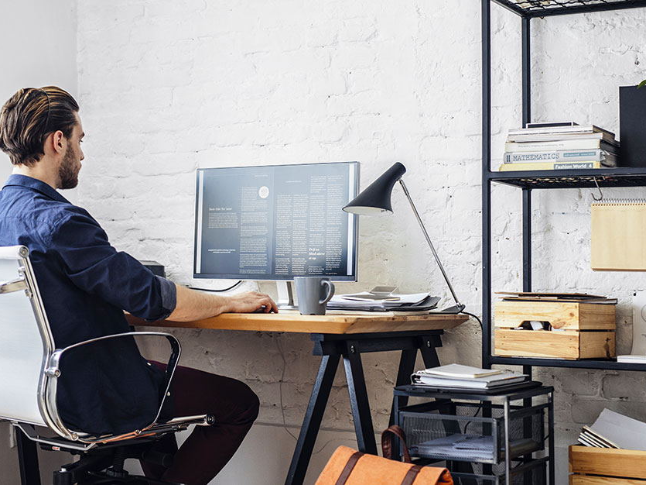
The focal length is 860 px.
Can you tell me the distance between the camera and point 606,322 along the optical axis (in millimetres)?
2300

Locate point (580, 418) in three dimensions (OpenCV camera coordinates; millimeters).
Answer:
(739, 505, 2468)

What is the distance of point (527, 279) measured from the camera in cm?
251

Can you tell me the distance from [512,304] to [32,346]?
3.93 ft

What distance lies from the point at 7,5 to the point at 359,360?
1813mm

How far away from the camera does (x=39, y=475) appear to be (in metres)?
2.79

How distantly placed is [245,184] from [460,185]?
672 millimetres

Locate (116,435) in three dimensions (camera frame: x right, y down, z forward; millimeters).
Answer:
(-474, 441, 1961)

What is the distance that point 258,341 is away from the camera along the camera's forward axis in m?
2.91

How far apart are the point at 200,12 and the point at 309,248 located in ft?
3.36

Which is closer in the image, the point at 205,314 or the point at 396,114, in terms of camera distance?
the point at 205,314

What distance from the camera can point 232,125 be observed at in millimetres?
2971

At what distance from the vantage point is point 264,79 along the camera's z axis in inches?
115

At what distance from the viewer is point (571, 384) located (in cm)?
248

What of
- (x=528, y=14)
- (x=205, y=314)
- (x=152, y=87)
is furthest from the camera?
(x=152, y=87)

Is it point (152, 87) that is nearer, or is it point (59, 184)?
point (59, 184)

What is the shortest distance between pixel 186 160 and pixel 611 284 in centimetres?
149

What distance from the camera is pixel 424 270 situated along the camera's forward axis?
2.69m

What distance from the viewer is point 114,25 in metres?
3.18

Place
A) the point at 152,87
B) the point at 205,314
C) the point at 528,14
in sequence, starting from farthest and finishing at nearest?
the point at 152,87
the point at 528,14
the point at 205,314

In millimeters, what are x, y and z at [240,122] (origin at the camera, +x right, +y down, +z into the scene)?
(-283, -413, 2956)

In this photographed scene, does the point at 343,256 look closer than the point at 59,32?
Yes

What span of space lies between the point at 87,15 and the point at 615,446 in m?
2.38
